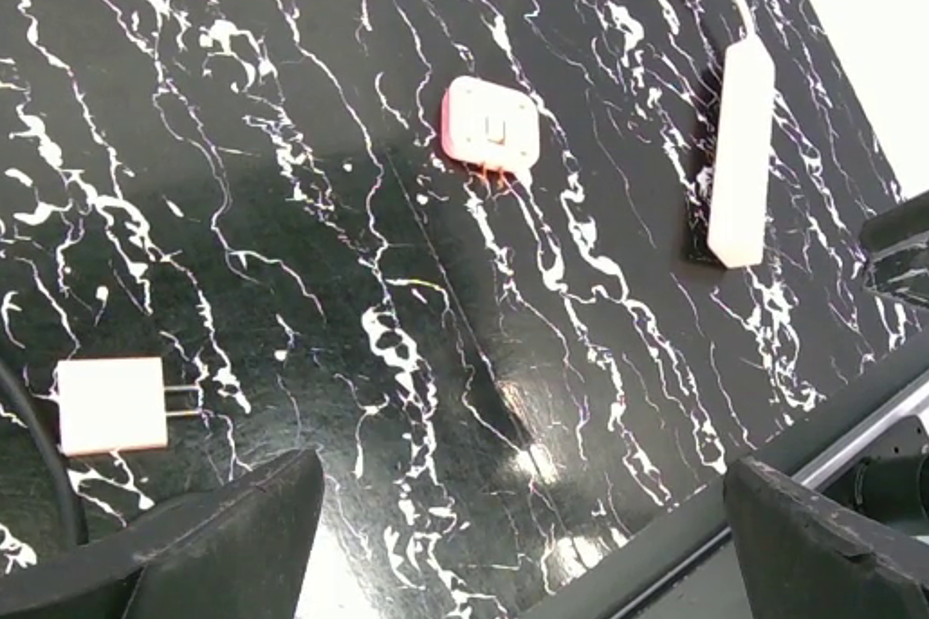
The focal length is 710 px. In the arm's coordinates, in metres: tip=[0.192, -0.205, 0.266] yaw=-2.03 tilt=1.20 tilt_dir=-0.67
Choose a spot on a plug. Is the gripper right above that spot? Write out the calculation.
Plug: at (110, 405)
Where the gripper would land: (297, 538)
Error right in the picture ~ -0.093 m
Error up in the picture ~ 0.055 m
Picture right, in the arm's axes = (cos(yaw), sin(yaw)) = (cos(-2.03), sin(-2.03)) = (-0.443, -0.896)
Picture up, in the arm's axes = (-sin(yaw), cos(yaw)) = (0.896, -0.443)
Move = error right * picture right + error up * picture up = -0.093 * (-0.443, -0.896) + 0.055 * (0.896, -0.443) = (0.090, 0.059) m
Goal = tip + move = (0.192, -0.205) + (0.090, 0.059) = (0.282, -0.146) m
Length of the move = sqrt(0.090**2 + 0.059**2) = 0.108 m
Lined up (within 0.02 m)? 0.108 >= 0.02, so no
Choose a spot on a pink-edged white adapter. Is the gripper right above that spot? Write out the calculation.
Pink-edged white adapter: at (493, 125)
Where the gripper would land: (297, 538)
Error right in the picture ~ 0.094 m
Error up in the picture ~ 0.271 m
Picture right, in the arm's axes = (cos(yaw), sin(yaw)) = (cos(-2.03), sin(-2.03)) = (-0.443, -0.896)
Picture up, in the arm's axes = (-sin(yaw), cos(yaw)) = (0.896, -0.443)
Move = error right * picture right + error up * picture up = 0.094 * (-0.443, -0.896) + 0.271 * (0.896, -0.443) = (0.201, -0.204) m
Goal = tip + move = (0.192, -0.205) + (0.201, -0.204) = (0.393, -0.409) m
Length of the move = sqrt(0.201**2 + (-0.204)**2) = 0.286 m
Lined up (within 0.02 m)? 0.286 >= 0.02, so no
